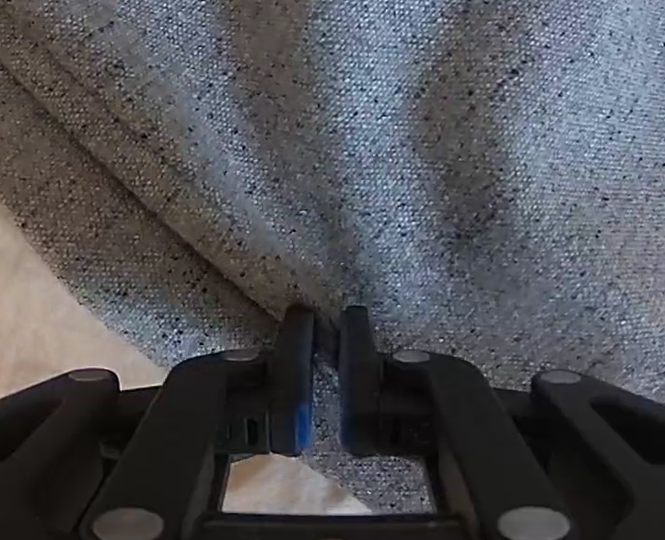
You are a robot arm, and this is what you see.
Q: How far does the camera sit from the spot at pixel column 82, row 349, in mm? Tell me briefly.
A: Depth: 174 mm.
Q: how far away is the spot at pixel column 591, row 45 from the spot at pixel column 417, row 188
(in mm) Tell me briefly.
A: That's roughly 53 mm.
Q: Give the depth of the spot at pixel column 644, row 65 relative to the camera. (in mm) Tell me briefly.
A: Roughly 150 mm from the viewpoint.
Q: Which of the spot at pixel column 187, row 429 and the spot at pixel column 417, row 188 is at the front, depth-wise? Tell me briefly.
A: Pretty sure it's the spot at pixel column 187, row 429.
